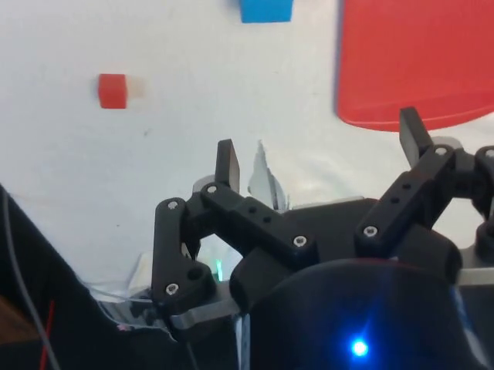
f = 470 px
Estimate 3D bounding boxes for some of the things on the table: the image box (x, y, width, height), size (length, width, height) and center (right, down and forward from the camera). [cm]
- red cube: [98, 74, 29, 35]; [3.0, 2.5, 3.1]; [-15.6, -11.2, 55.6] cm

